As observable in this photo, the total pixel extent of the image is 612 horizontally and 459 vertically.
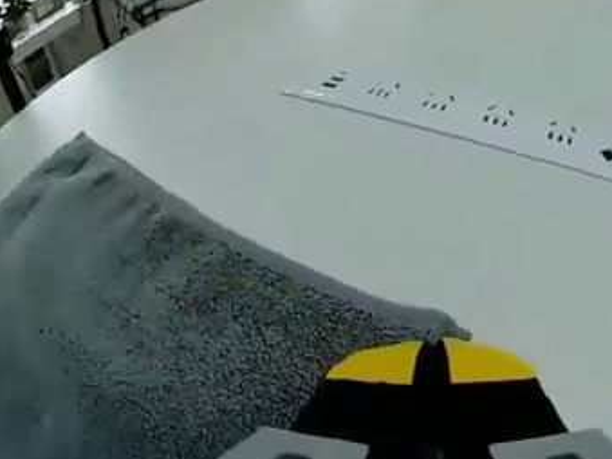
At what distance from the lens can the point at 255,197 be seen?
20.4 cm

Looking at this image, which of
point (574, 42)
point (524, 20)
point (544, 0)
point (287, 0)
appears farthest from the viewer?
point (287, 0)

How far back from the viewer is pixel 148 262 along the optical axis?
0.18m

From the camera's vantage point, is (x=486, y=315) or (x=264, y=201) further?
(x=264, y=201)

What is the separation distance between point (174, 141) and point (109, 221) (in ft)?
0.26

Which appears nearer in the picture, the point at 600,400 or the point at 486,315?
the point at 600,400

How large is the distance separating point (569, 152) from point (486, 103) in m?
0.07

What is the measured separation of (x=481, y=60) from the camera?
25.9cm

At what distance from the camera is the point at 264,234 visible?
0.607 ft

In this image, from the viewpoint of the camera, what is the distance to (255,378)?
0.433ft

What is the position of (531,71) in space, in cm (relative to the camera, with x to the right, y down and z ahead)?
(16.9, -12.0, 23.6)

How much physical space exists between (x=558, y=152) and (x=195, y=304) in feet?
0.66

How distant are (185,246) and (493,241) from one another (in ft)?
0.48

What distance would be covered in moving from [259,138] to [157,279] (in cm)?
11.3

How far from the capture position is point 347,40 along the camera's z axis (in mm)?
328

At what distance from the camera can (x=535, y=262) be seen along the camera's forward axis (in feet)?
0.45

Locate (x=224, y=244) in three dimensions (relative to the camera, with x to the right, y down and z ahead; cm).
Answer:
(-4.0, 0.8, 18.3)

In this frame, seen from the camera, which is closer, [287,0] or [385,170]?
[385,170]

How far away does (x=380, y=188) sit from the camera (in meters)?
0.19

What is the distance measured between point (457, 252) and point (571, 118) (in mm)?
134

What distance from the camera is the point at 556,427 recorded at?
0.190ft

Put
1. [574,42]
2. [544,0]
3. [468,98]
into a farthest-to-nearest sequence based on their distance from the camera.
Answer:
[544,0] → [574,42] → [468,98]

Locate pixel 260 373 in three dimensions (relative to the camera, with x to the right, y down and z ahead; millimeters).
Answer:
(-19, 52, 133)
